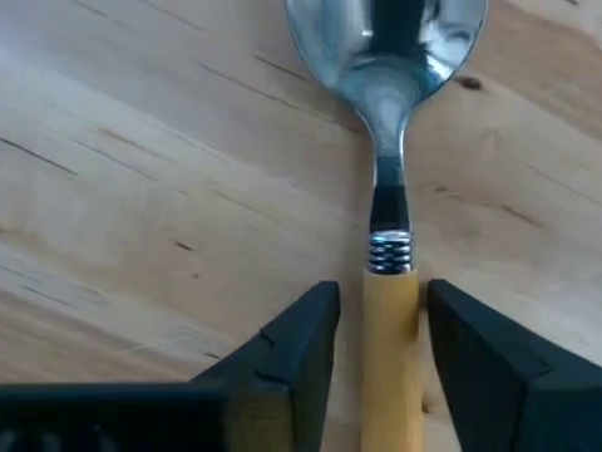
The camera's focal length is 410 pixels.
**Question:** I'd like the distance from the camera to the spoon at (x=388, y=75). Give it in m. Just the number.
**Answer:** 0.081

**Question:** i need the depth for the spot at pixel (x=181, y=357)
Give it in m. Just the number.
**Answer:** 0.109

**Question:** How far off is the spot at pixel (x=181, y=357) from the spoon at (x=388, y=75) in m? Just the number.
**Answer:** 0.086

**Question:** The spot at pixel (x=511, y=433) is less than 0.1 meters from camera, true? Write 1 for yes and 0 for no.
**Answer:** 1

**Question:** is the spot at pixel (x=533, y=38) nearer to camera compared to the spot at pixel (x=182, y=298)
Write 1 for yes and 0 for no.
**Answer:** 1

